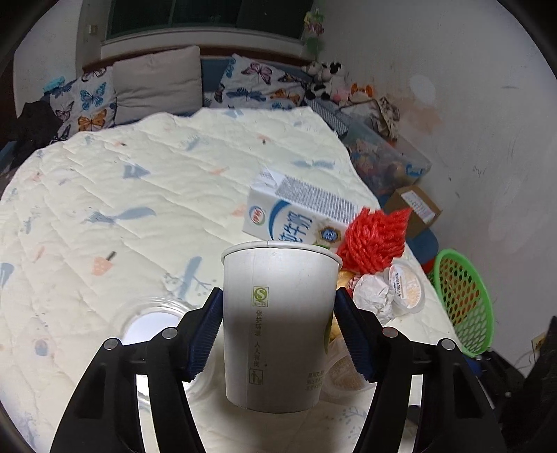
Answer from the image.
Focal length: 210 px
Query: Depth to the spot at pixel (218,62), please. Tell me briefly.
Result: I'd say 1037 mm.
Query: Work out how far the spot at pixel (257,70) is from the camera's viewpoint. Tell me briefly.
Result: The depth is 1095 mm.
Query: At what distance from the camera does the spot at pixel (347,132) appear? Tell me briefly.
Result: The camera is 1036 mm from the spot at pixel (347,132).
